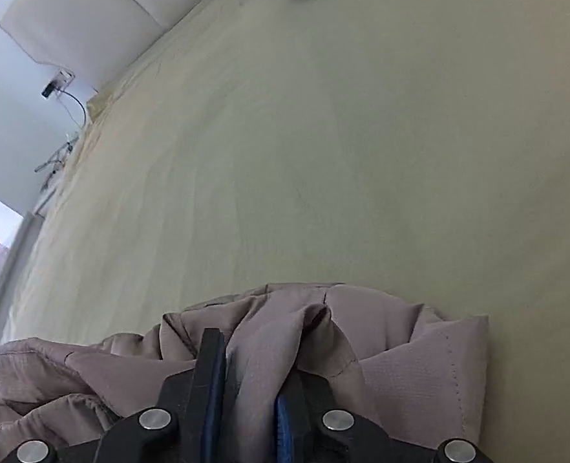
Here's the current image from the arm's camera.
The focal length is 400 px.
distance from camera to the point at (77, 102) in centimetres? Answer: Approximately 183.9 cm.
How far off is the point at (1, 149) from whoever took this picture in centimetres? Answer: Approximately 179.7 cm.
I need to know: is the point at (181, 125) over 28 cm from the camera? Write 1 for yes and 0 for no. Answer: 1
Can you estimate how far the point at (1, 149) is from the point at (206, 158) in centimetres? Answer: Approximately 198.6 cm.
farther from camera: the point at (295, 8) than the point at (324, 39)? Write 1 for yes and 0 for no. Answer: 1
